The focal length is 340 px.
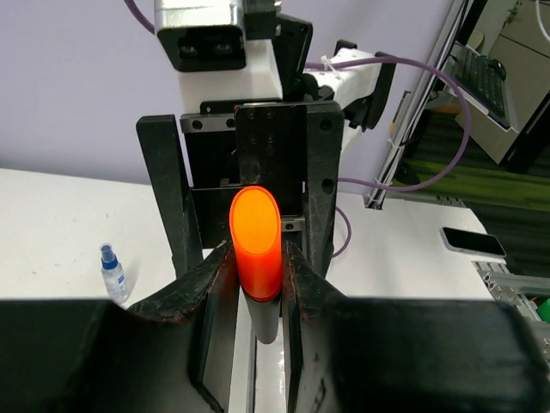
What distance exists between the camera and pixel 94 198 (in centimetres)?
77.2

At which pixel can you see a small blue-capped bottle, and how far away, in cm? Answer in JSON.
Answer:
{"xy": [113, 273], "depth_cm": 53.3}

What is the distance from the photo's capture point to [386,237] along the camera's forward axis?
0.81 metres

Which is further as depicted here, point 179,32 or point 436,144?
point 436,144

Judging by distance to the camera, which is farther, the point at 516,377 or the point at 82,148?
the point at 82,148

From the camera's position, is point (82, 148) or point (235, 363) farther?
point (82, 148)

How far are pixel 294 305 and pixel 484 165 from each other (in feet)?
11.02

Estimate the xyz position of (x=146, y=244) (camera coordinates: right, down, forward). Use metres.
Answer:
(-0.264, 0.072, 0.691)

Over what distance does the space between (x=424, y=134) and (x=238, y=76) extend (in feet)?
11.02

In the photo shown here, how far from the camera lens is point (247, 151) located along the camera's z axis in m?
0.20

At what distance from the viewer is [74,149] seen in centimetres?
81.7

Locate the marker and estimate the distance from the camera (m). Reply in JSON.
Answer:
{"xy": [257, 249], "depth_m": 0.106}

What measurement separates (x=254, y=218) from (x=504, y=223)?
269.7 centimetres

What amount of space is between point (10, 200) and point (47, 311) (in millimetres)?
887

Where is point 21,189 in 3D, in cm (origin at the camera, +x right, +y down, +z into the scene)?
(-57.6, -4.5, 75.9)

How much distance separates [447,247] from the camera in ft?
2.69

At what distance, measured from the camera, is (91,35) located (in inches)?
25.75

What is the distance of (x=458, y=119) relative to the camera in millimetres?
3500

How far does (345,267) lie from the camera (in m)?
0.72
